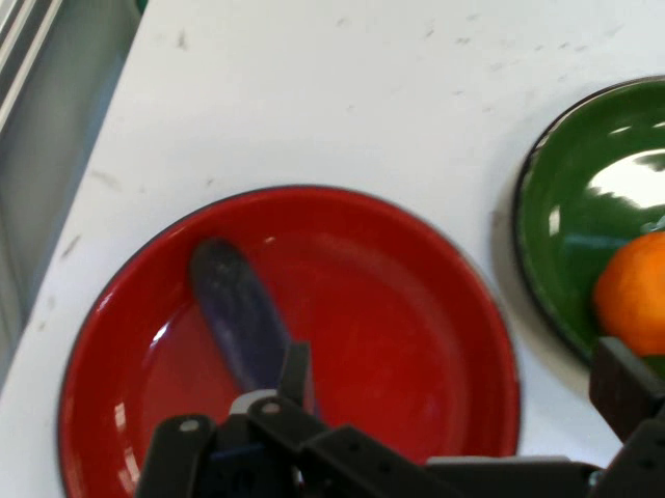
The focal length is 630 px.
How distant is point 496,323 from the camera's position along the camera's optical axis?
34.1 cm

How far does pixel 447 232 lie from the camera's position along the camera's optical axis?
1.321 ft

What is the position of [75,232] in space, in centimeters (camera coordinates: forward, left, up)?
(42.4, 17.3, 1.0)

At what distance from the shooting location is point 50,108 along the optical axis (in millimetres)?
667

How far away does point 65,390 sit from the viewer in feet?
1.115

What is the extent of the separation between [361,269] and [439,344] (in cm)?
6.7

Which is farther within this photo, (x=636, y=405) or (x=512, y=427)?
(x=512, y=427)

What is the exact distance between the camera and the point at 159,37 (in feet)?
1.642

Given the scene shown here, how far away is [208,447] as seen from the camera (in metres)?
0.116

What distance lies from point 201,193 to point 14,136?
0.986 feet

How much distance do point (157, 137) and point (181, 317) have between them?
0.476ft

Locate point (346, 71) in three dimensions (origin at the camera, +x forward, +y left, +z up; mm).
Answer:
(469, -10, 132)

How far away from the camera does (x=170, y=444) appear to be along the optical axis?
0.375ft

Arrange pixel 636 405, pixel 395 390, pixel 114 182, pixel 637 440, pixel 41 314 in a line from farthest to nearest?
pixel 114 182 → pixel 41 314 → pixel 395 390 → pixel 636 405 → pixel 637 440

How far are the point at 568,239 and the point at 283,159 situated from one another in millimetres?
195

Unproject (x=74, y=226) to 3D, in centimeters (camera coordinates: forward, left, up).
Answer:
(42.7, 17.4, 1.5)

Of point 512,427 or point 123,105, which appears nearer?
point 512,427

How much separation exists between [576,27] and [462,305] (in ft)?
0.820

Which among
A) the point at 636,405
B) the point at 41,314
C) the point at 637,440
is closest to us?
the point at 637,440

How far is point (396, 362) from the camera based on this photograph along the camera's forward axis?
0.365 metres

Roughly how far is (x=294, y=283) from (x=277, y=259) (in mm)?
20

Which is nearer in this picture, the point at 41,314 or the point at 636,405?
the point at 636,405

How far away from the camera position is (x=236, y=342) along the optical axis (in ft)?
1.120
